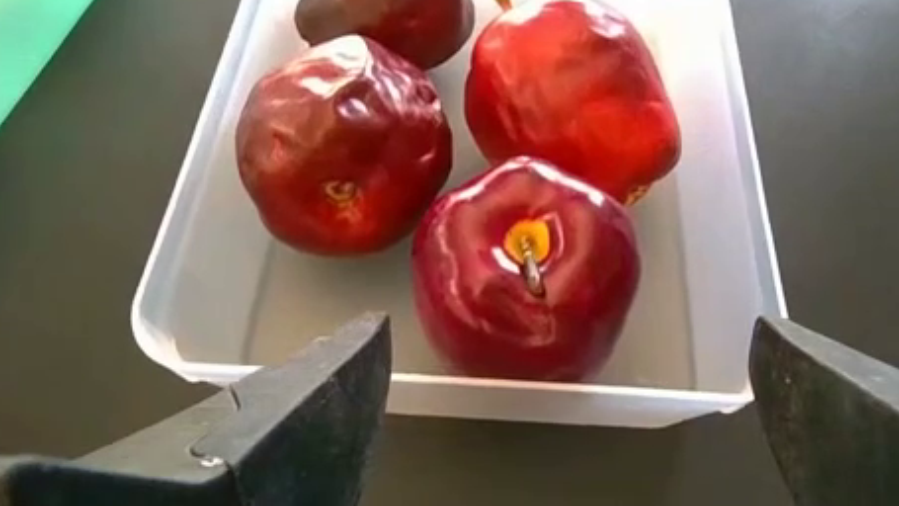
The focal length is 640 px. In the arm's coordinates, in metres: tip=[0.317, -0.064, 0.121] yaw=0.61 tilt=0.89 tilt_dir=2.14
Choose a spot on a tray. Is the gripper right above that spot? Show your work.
Tray: pixel (455, 394)
Going straight down, the gripper lands at: (511, 486)
Gap right in the picture ≈ -0.018 m
Gap up in the picture ≈ 0.019 m
Picture right, in the arm's axes = (cos(yaw), sin(yaw)) = (cos(0.61), sin(0.61)) = (0.820, 0.573)
Picture up, in the arm's axes = (-sin(yaw), cos(yaw)) = (-0.573, 0.820)
Move = gap right × picture right + gap up × picture up = -0.018 × (0.820, 0.573) + 0.019 × (-0.573, 0.820) = (-0.026, 0.005) m
Goal = tip + move = (0.317, -0.064) + (-0.026, 0.005) = (0.291, -0.059) m
Distance to move = √((-0.026)² + 0.005²) = 0.026 m
Lined up (within 0.02 m)? 0.026 ≥ 0.02, so no
